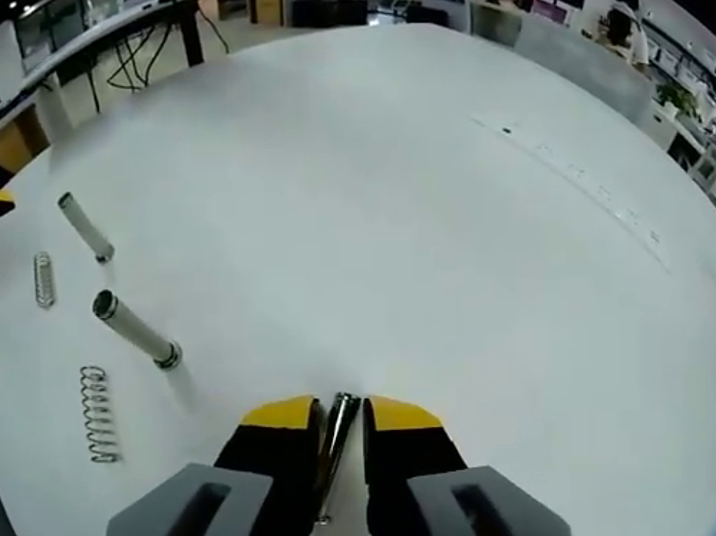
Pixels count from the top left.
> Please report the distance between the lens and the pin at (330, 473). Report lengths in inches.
Roughly 4.1 inches from the viewpoint.
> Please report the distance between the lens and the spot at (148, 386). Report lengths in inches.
Roughly 4.7 inches from the viewpoint.
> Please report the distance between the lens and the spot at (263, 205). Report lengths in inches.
Roughly 7.7 inches from the viewpoint.
